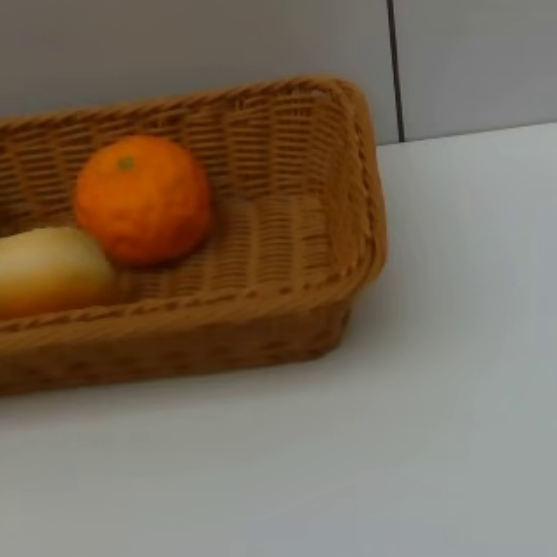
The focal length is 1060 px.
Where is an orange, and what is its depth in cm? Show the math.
Position in the image: (141, 195)
Opposite edges: (74, 201), (209, 201)
Apparent span = 209 - 74 = 135 px
Real span ≈ 7.2 cm
Distance from the camera = focal length × real span / apparent span = 1060 × 7.2 / 135 = 56.5 cm
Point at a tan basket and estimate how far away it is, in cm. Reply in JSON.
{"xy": [285, 146], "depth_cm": 62.6}
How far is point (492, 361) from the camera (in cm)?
53.4
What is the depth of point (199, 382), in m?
0.550
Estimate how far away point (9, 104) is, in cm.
63.7
